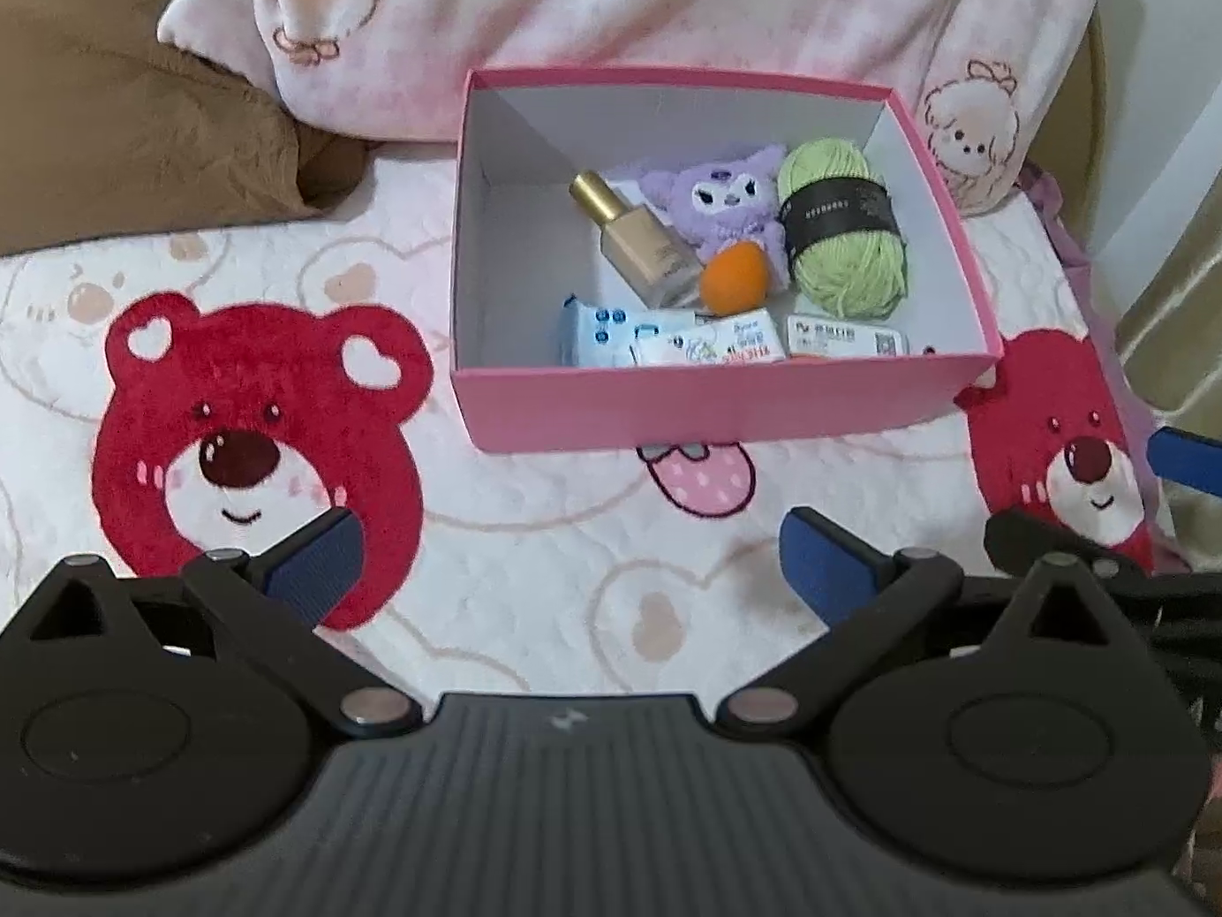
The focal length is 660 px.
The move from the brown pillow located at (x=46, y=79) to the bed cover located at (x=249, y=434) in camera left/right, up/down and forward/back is 0.207 metres to the right, 0.268 metres down and 0.029 metres forward.
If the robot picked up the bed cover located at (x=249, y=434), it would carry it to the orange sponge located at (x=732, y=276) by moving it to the right in the frame.
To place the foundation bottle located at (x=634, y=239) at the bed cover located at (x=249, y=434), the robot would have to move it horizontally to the left in the image.
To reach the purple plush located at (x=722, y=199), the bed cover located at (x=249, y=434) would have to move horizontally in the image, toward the right.
